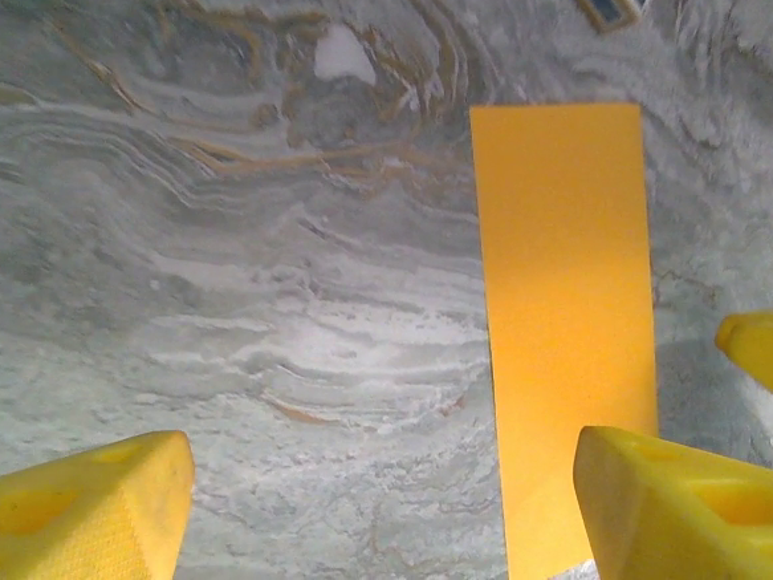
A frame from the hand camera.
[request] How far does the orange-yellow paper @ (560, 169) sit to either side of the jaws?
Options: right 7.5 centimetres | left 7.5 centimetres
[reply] right 7.5 centimetres
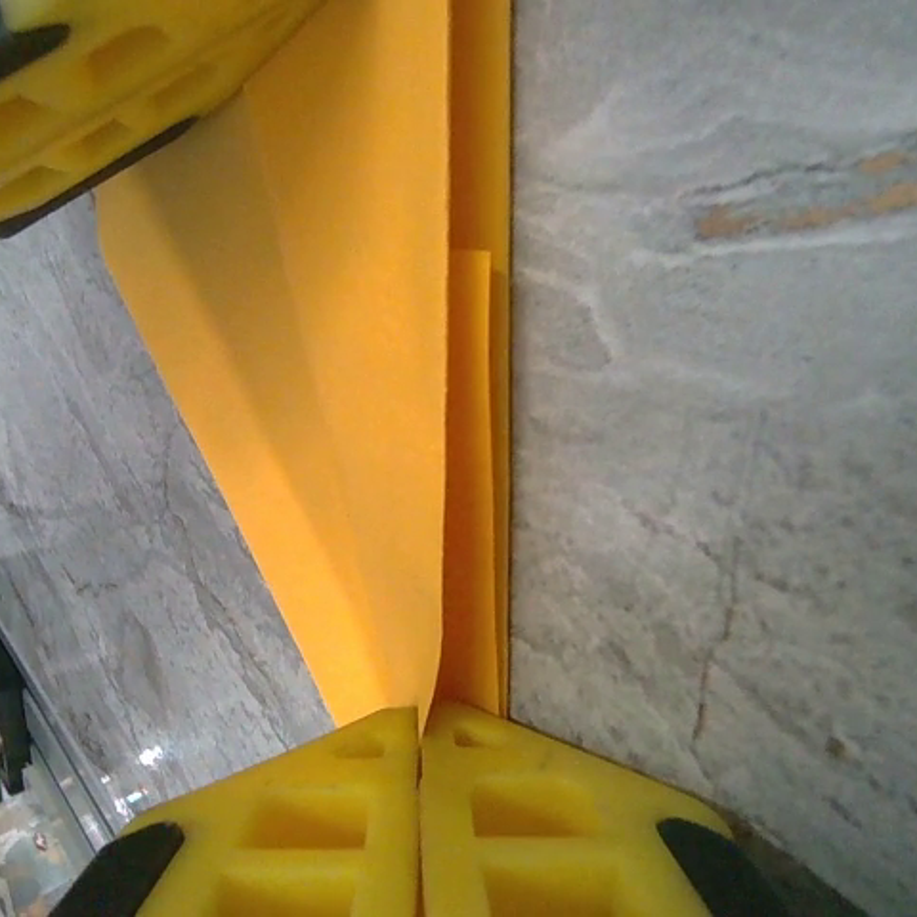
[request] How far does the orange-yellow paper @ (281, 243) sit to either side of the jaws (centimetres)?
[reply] left 1.8 centimetres
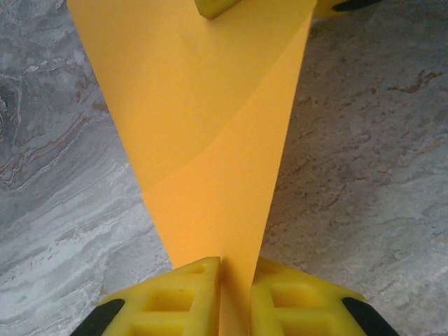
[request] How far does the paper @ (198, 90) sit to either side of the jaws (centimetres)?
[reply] left 1.3 centimetres
